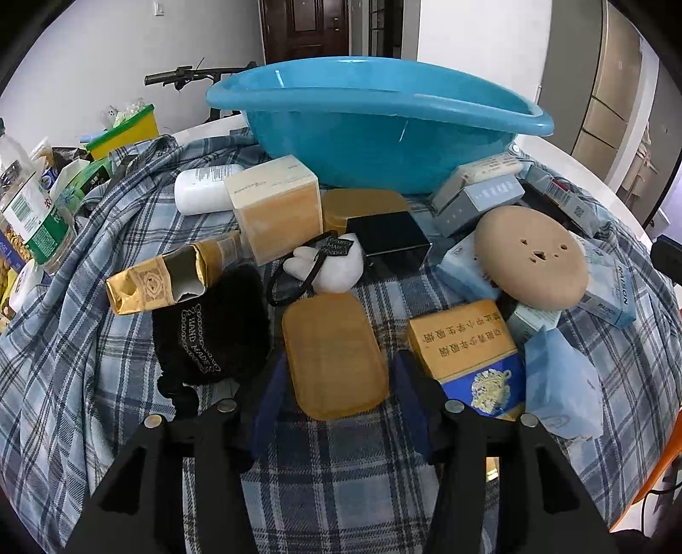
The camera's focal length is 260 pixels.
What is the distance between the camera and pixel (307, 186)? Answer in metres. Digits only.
0.142
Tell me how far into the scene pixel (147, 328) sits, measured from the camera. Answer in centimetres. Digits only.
14.2
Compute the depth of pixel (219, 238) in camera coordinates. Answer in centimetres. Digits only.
12.2
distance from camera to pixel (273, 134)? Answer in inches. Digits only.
6.6
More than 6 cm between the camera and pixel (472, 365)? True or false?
true
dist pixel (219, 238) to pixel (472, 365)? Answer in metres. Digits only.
0.136
